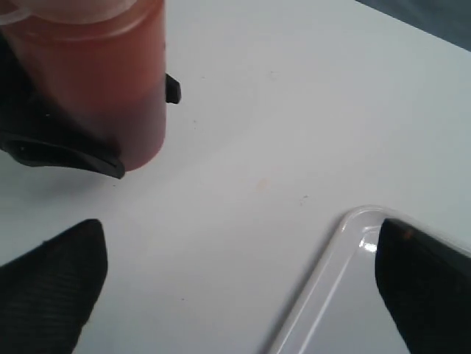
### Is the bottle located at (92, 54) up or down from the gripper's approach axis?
up

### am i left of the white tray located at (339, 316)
yes

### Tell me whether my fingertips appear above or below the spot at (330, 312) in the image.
above

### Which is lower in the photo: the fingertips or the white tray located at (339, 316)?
the white tray located at (339, 316)

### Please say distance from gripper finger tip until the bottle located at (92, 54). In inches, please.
roughly 3.7 inches

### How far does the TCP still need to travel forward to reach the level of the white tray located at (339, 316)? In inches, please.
roughly 4.3 inches

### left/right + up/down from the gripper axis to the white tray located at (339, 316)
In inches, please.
3.0 inches to the right, 4.9 inches down

